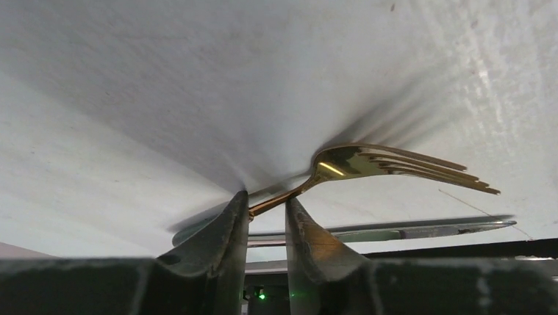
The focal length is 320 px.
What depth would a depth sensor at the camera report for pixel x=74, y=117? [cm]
11.3 centimeters

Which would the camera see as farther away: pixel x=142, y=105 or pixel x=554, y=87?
pixel x=142, y=105

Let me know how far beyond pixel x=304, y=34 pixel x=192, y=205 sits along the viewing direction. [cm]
10.1 centimeters

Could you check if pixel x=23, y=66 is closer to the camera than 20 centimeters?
yep

